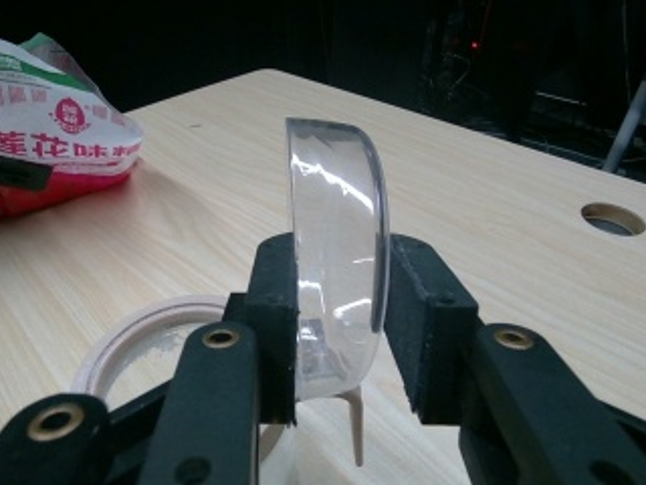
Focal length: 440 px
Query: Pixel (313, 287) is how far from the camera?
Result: Pixel (313, 287) has a depth from the camera of 9.1 centimetres.
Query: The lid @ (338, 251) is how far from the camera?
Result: The lid @ (338, 251) has a depth from the camera of 9.2 centimetres.
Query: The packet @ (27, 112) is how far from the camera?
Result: The packet @ (27, 112) has a depth from the camera of 30.7 centimetres.
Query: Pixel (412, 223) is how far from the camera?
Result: Pixel (412, 223) has a depth from the camera of 38.7 centimetres.
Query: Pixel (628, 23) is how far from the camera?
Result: Pixel (628, 23) has a depth from the camera of 147.0 centimetres.
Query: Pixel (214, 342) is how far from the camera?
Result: Pixel (214, 342) has a depth from the camera of 7.0 centimetres.
